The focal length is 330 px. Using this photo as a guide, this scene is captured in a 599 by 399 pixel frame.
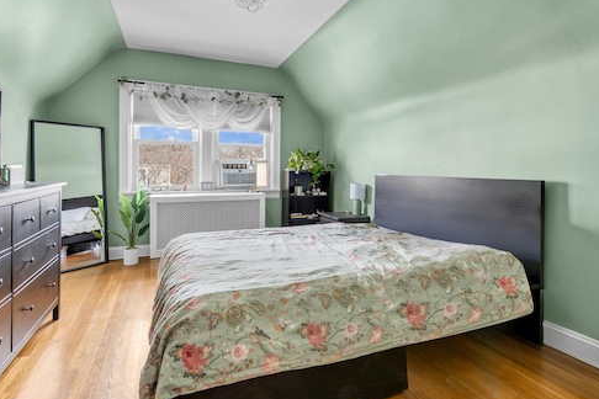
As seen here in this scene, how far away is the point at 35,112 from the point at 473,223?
14.5 ft

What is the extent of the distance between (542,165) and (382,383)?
5.69ft

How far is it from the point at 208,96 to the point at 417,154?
2.85 meters

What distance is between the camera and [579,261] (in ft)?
6.65

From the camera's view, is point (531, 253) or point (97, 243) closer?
point (531, 253)

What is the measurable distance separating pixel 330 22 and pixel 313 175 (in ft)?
6.95

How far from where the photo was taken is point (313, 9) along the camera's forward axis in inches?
118

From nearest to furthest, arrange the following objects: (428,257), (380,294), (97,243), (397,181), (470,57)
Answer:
(380,294)
(428,257)
(470,57)
(397,181)
(97,243)

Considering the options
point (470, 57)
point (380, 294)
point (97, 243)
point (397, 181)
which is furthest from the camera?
point (97, 243)

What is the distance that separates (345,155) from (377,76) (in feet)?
4.61

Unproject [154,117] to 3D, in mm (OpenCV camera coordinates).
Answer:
(-1888, -1084, 4338)

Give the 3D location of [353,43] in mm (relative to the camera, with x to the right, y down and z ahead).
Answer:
(559, -1619, 3323)

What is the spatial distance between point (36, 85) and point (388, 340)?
3868 millimetres

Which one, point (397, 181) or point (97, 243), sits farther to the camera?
point (97, 243)

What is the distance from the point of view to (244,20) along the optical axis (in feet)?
10.7

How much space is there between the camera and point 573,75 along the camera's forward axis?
194cm

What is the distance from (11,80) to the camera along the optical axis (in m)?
2.89

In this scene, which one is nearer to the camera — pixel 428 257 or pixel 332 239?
pixel 428 257

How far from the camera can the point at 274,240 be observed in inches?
99.2

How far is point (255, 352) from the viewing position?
1.38m

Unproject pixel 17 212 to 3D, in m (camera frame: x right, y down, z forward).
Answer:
(-1.55, 0.06, 1.88)

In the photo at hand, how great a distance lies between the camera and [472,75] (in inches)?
102

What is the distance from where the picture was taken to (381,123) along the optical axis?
3840 mm
